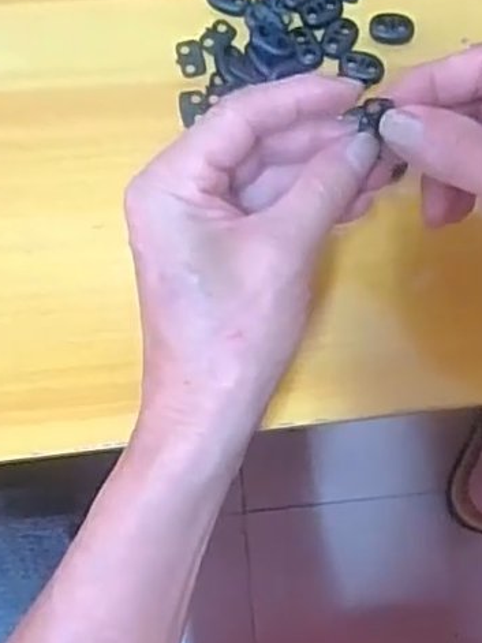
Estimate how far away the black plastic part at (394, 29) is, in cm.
37.8
